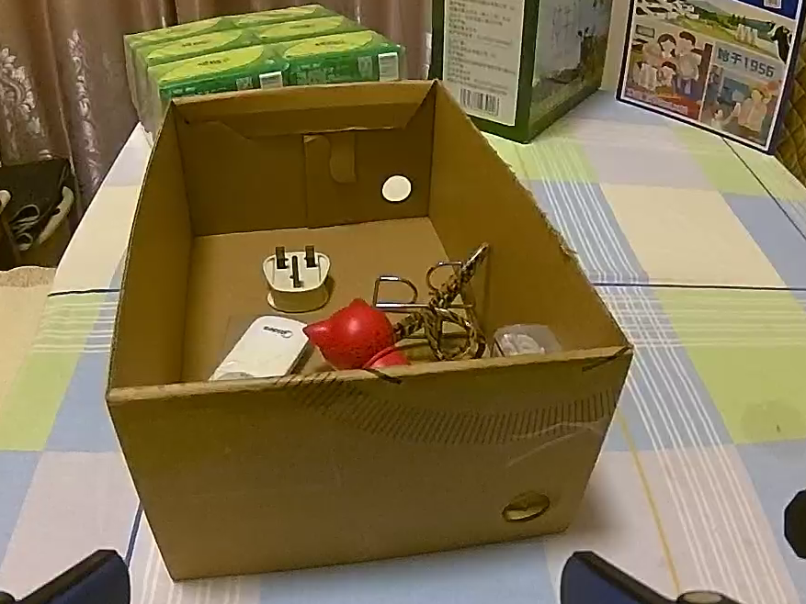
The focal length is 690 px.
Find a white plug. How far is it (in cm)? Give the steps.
Position in the image: (300, 285)
Opposite edges: (266, 280), (328, 277)
Size in the image = √((328 − 266)² + (280 − 277)²) = 62 px
Actual size ≈ 4.5 cm
Distance from the camera = focal length × actual size / size in the image = 690 × 4.5 / 62 = 50.1 cm
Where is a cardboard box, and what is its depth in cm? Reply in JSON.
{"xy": [310, 467], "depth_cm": 27.9}
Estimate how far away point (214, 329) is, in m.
0.474
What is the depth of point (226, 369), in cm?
40.9
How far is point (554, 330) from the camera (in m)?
0.336
